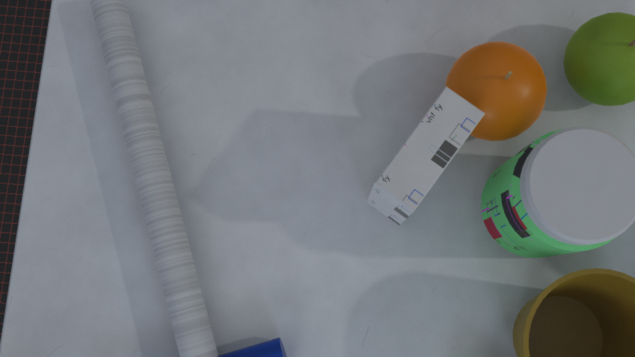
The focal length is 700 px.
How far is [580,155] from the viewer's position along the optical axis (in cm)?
38.9

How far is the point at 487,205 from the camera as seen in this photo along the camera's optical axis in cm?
47.0

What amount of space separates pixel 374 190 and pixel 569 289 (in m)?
0.15

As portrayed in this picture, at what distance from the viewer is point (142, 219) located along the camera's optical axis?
49.8 cm

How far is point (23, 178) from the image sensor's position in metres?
1.15

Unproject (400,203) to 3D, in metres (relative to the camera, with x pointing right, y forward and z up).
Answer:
(0.049, 0.415, -0.015)

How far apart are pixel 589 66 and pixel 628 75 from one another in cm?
2.5

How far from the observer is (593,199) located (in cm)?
38.5

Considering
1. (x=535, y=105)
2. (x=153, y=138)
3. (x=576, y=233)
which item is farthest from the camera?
(x=153, y=138)

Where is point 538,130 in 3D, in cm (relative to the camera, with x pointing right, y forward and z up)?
(15.9, 50.4, 3.4)

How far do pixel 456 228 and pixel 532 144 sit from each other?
0.10 m

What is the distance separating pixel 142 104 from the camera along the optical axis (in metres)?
0.49

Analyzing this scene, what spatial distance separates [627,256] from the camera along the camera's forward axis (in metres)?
0.49

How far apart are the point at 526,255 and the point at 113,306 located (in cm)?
28.6

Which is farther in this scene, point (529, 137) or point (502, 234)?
point (529, 137)

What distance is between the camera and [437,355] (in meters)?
0.48

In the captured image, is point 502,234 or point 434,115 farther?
point 502,234
